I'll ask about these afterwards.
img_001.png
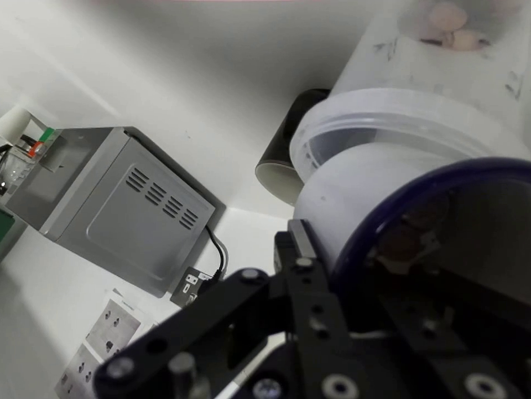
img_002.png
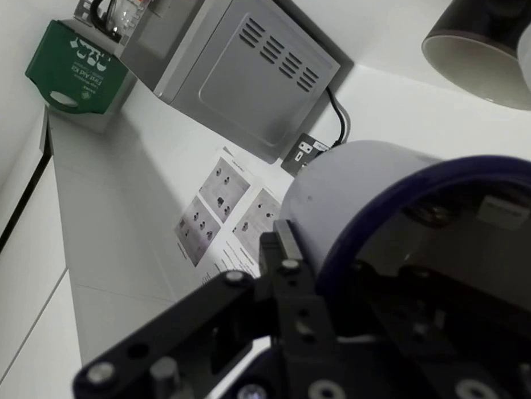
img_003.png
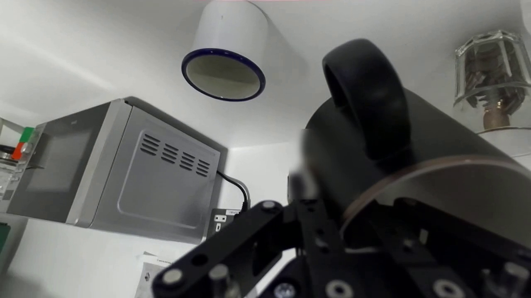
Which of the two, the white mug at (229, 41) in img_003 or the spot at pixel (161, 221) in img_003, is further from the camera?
The spot at pixel (161, 221) in img_003
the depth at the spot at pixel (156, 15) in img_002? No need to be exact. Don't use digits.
Seven hundred fifty-one millimetres
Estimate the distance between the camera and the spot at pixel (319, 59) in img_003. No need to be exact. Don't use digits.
Three hundred eighty-six millimetres
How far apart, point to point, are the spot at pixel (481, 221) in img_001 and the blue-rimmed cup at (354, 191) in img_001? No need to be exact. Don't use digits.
Sixty-seven millimetres
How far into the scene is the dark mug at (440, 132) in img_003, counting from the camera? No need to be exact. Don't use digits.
One hundred twenty-nine millimetres
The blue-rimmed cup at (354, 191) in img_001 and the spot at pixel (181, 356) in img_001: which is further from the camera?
The blue-rimmed cup at (354, 191) in img_001
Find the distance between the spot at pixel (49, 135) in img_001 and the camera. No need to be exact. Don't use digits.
Nine hundred nineteen millimetres
